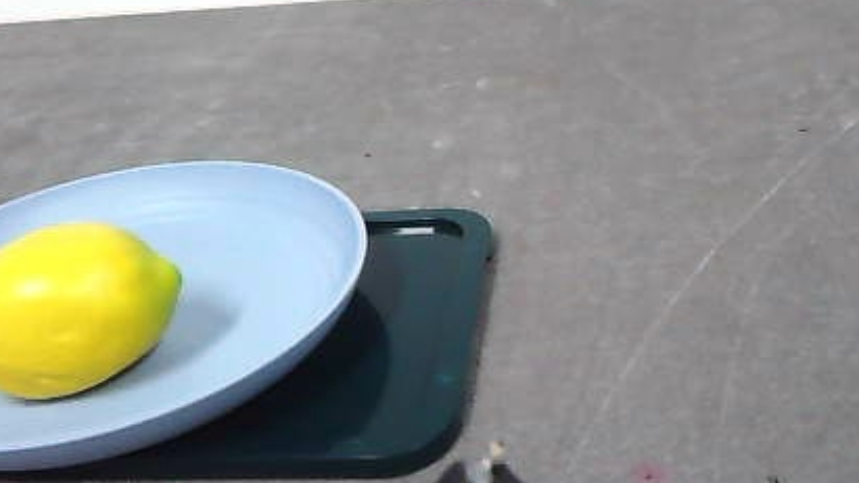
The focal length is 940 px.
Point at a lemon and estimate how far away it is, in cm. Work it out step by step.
Position in the image: (59, 310)
Edge pixels: (24, 235), (99, 386)
Apparent span = sqrt((99 - 24)**2 + (386 - 235)**2) = 169 px
Physical span ~ 5.8 cm
Depth = focal length * physical span / apparent span = 940 * 5.8 / 169 = 32.3 cm
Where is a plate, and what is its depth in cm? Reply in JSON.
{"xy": [262, 254], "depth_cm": 39.7}
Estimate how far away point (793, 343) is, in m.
0.336
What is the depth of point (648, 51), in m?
0.584
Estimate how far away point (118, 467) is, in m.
0.312
